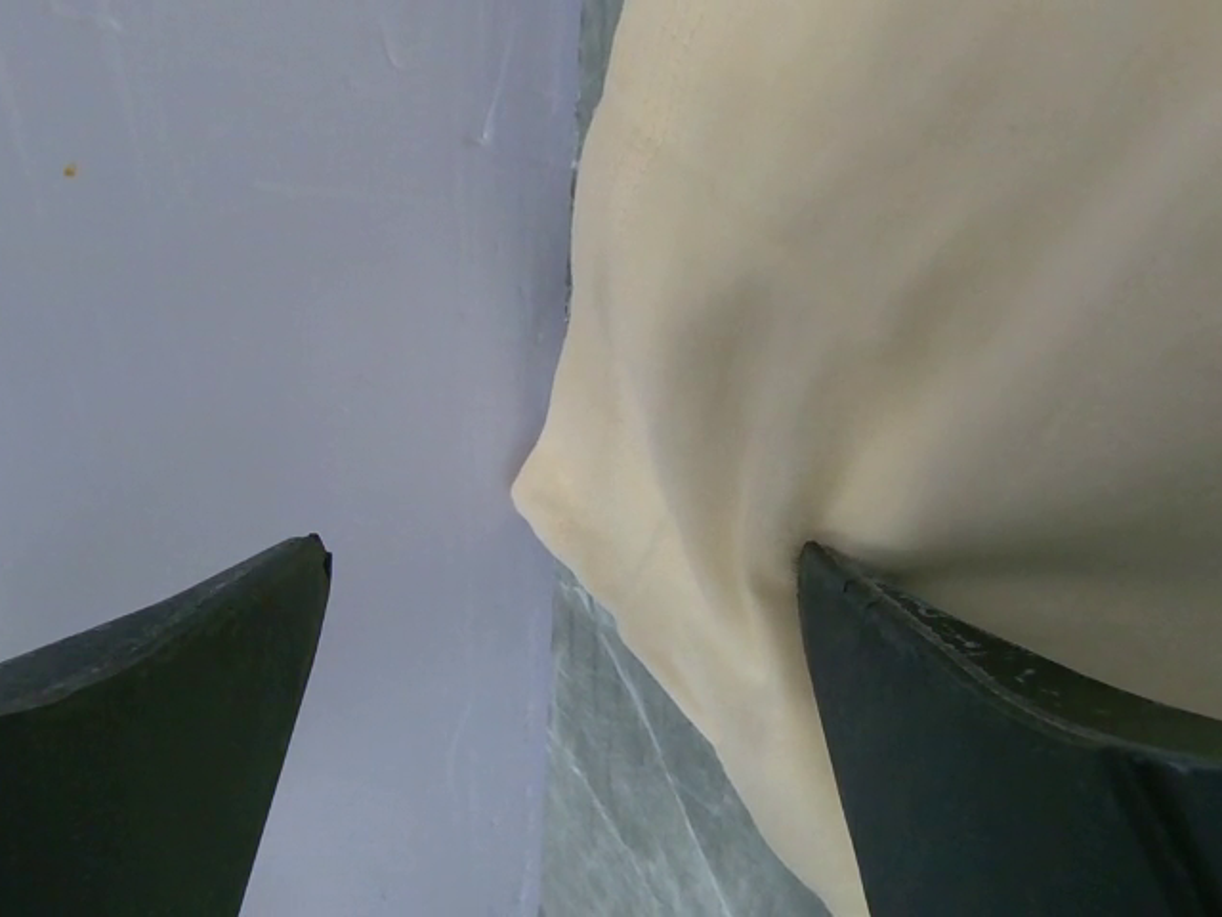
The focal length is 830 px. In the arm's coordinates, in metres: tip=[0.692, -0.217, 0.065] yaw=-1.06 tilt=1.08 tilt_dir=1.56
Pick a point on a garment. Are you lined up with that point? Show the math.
Garment: at (988, 342)
Going straight down, the gripper lands at: (685, 522)
Offset right in the image ≈ 0.053 m
Offset up in the image ≈ 0.049 m
Image right, in the arm's axes = (cos(yaw), sin(yaw)) = (cos(-1.06), sin(-1.06)) = (0.489, -0.872)
Image up, in the arm's axes = (-sin(yaw), cos(yaw)) = (0.872, 0.489)
Move = offset right × image right + offset up × image up = 0.053 × (0.489, -0.872) + 0.049 × (0.872, 0.489) = (0.069, -0.022) m
Target = tip + move = (0.692, -0.217) + (0.069, -0.022) = (0.761, -0.239) m
Distance to move = √(0.069² + (-0.022)²) = 0.072 m
Lined up (within 0.02 m)? 0.072 ≥ 0.02, so no
